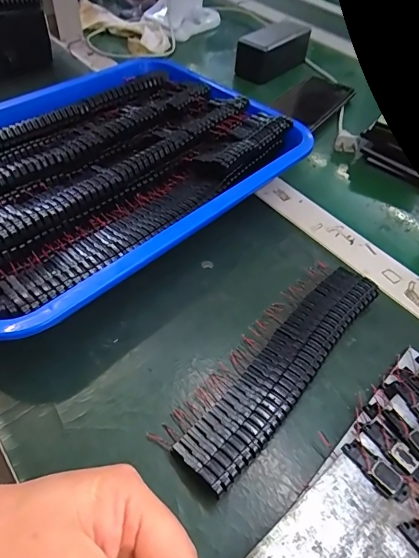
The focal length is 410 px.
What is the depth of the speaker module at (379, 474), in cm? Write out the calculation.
Edges: (352, 441), (404, 500)
Physical size ≈ 4.5 cm
Size in pixels = √((404 - 352)² + (500 - 441)²) = 79 px
Depth = focal length × physical size / size in pixels = 410 × 4.5 / 79 = 23.4 cm
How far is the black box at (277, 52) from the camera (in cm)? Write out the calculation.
Edges: (234, 67), (310, 35)
Physical size ≈ 12.4 cm
Size in pixels = √((310 - 234)² + (67 - 35)²) = 82 px
Depth = focal length × physical size / size in pixels = 410 × 12.4 / 82 = 62.0 cm
